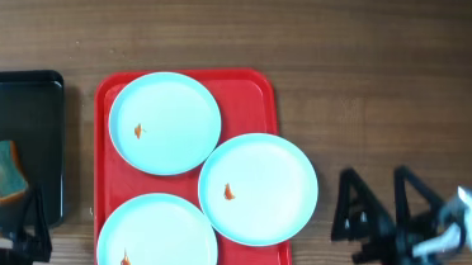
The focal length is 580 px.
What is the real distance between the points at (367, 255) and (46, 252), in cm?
34.3
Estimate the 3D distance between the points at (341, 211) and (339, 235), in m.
0.027
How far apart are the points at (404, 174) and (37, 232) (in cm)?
42.8
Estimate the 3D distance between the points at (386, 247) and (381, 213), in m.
0.039
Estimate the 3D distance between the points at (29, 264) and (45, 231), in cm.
4.0
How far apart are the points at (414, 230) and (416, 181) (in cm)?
9.5
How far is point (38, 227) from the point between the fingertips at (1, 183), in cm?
7.5
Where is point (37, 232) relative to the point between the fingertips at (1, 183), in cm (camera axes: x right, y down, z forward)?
4.7, 5.5, -2.8
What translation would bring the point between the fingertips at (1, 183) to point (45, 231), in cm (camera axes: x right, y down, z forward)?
5.5, 5.4, -2.6
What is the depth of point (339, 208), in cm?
62.6
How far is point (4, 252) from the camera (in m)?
0.648
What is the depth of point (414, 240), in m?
0.587
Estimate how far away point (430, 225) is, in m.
0.658
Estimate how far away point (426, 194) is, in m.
0.659
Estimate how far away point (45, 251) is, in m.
0.632
